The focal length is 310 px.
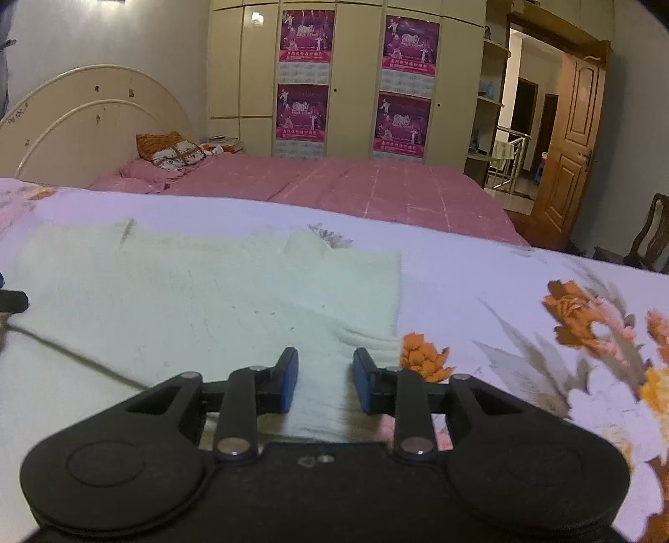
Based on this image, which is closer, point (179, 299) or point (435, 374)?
point (435, 374)

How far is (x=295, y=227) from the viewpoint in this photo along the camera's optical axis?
1.012 feet

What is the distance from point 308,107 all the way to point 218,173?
1.047 meters

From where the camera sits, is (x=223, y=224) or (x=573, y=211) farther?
(x=573, y=211)

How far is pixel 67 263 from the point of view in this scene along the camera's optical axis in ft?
0.733

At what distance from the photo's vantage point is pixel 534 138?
168.35 inches

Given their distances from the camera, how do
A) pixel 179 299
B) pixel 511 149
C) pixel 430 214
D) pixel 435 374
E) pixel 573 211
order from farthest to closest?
pixel 511 149, pixel 573 211, pixel 430 214, pixel 179 299, pixel 435 374

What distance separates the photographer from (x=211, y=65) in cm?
191.0

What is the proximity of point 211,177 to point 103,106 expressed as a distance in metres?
0.753

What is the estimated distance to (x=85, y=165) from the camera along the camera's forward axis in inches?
42.54

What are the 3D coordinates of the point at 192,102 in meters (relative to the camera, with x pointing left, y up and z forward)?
(1.029, 1.384, 1.894)

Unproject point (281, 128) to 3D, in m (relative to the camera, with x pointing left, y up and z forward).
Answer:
(0.365, 1.232, 2.205)

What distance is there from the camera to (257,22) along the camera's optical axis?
5.539 ft

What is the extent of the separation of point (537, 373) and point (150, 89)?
2109 millimetres

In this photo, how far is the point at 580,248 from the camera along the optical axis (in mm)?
2176

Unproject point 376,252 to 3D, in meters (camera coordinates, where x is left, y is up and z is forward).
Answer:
(-0.043, 0.029, 0.272)

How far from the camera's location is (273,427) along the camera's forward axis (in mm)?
123

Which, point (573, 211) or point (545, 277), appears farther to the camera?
point (573, 211)

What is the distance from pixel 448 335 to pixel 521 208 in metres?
3.811

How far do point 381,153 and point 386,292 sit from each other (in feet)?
7.557

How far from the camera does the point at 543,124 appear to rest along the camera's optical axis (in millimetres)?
4050

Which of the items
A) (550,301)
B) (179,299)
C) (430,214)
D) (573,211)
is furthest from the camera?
(573,211)

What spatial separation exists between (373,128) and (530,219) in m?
2.014
